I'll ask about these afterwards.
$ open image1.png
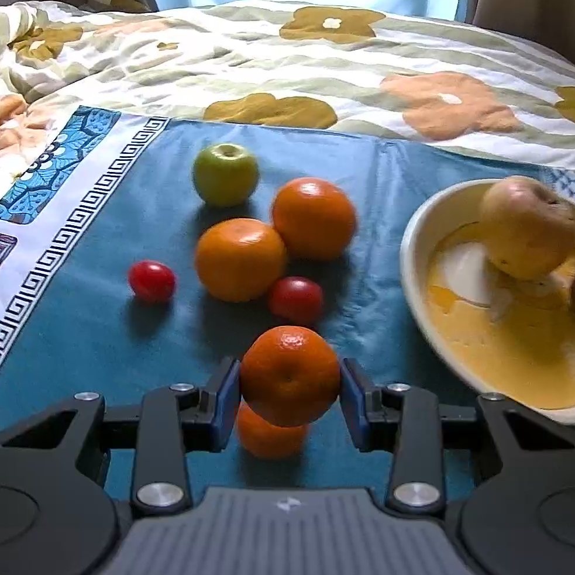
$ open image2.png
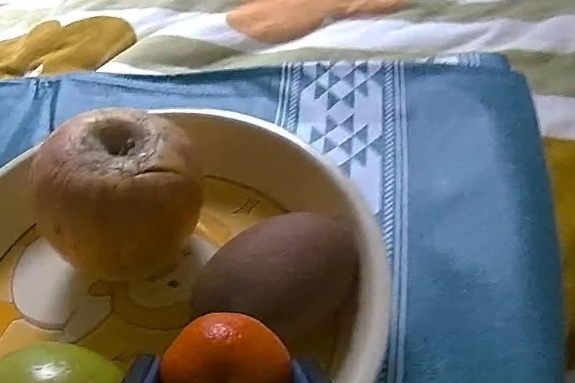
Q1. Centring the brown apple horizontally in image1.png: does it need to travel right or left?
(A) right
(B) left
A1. (B) left

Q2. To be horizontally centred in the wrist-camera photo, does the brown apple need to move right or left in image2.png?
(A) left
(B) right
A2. (B) right

